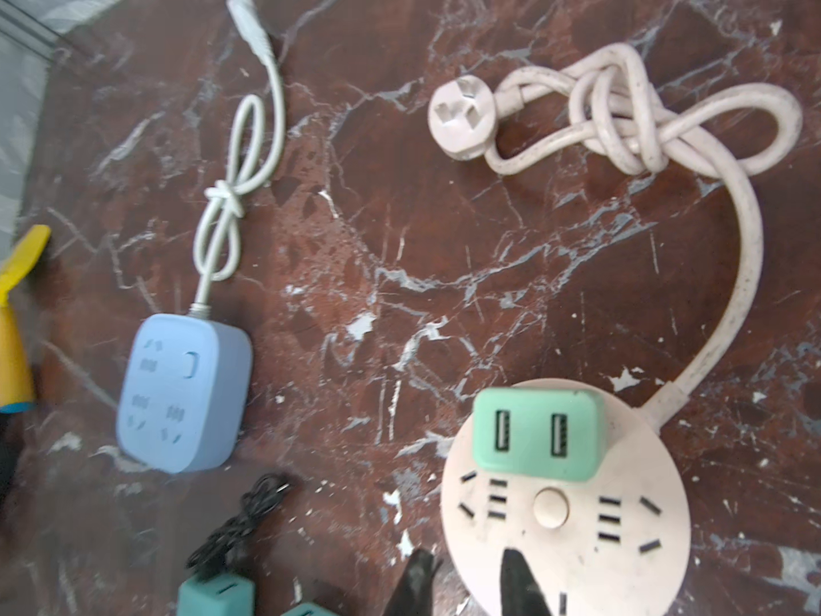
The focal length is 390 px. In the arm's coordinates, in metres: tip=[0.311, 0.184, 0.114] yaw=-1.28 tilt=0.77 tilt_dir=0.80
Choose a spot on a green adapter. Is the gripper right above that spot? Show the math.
Green adapter: at (539, 430)
Spot straight below the gripper: (532, 508)
Gap right in the picture ≈ 0.014 m
Gap up in the picture ≈ 0.030 m
Picture right, in the arm's axes = (cos(yaw), sin(yaw)) = (cos(-1.28), sin(-1.28)) = (0.287, -0.958)
Picture up, in the arm's axes = (-sin(yaw), cos(yaw)) = (0.958, 0.287)
Move = gap right × picture right + gap up × picture up = 0.014 × (0.287, -0.958) + 0.030 × (0.958, 0.287) = (0.033, -0.005) m
Target = tip + move = (0.311, 0.184) + (0.033, -0.005) = (0.344, 0.179) m
Length of the move = √(0.033² + (-0.005)²) = 0.033 m
Lined up (within 0.02 m)? 0.033 ≥ 0.02, so no
